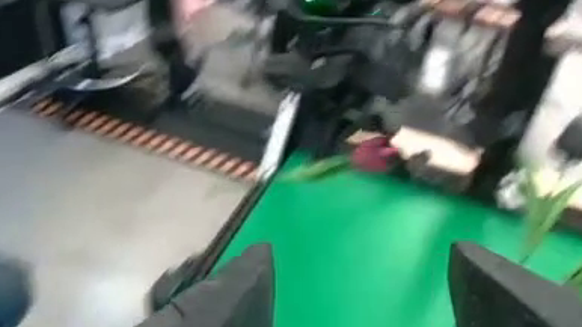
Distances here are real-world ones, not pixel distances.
Input: How far apart, point to point, are pixel (391, 278) and pixel (238, 189)?
Output: 1.52 m.
Input: Determine the distance from pixel (52, 83) to pixel (113, 172).
Output: 0.77 m.
Input: What's the distance from my viewpoint to pixel (425, 253)?
Output: 0.74 m.
